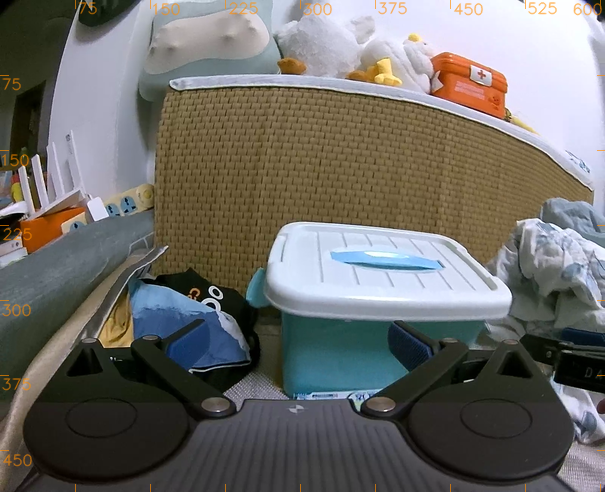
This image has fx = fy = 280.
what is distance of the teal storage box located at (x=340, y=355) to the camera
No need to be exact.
27 cm
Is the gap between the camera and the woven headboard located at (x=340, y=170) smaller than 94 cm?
yes
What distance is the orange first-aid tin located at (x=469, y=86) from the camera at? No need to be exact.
46 cm
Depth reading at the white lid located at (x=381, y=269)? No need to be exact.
29 cm
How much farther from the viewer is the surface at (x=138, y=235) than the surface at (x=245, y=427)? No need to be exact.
36 cm
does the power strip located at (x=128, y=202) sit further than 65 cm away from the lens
no
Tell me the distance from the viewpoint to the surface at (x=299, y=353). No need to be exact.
27 cm
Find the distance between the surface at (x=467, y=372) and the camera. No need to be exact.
8 cm
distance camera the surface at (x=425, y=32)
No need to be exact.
51 cm
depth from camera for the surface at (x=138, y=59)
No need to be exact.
46 cm
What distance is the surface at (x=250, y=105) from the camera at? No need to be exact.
44 cm
